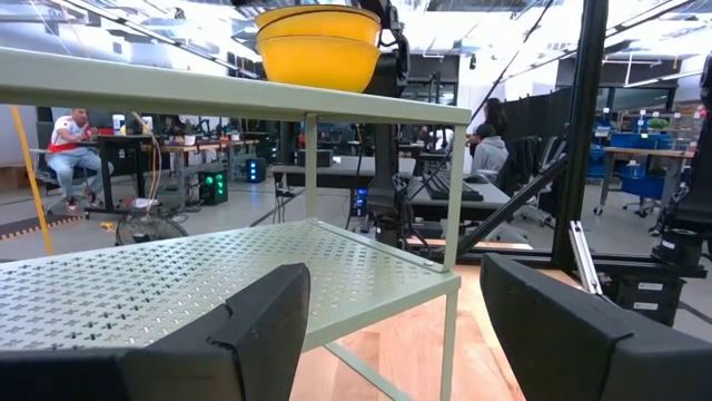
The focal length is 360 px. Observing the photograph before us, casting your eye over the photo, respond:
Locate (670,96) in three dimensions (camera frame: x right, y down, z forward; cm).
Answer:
(340.6, -118.0, 389.9)

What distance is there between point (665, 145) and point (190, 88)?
14.781ft

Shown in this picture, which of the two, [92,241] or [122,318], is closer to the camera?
[122,318]

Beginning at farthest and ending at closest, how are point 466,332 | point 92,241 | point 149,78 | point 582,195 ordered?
point 92,241, point 582,195, point 466,332, point 149,78

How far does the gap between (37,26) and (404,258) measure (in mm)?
5175

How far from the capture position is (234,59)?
4351 millimetres

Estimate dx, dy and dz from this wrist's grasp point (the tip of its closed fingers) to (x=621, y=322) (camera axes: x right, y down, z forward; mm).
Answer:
(36, 2, -46)

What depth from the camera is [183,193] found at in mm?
3587

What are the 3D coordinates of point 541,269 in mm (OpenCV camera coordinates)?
(376, 133, 739)

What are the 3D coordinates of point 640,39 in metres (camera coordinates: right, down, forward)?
(3.115, -1.823, 3.946)

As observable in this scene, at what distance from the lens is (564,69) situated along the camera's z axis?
374.9 cm

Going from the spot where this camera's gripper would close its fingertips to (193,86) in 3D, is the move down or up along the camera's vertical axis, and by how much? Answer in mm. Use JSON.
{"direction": "up", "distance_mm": 75}

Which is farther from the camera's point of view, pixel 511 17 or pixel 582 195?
pixel 511 17

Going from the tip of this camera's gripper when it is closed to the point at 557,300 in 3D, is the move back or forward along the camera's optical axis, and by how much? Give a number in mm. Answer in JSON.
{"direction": "back", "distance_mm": 37}

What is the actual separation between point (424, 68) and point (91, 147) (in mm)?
3670

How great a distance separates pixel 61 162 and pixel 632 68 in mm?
6173

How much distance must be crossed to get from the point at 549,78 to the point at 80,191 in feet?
17.06

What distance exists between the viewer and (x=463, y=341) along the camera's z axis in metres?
0.46

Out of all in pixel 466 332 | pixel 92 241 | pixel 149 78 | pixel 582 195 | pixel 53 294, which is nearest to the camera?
pixel 149 78

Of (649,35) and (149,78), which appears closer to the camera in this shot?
(149,78)

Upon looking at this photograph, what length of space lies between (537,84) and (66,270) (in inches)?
173.71

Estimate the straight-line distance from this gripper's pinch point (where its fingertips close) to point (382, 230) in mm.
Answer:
654

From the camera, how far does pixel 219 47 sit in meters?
4.24

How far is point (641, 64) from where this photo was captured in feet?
13.23

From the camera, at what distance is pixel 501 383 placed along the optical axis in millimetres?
385

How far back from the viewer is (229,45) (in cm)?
425.5

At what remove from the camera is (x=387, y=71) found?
2.129 feet
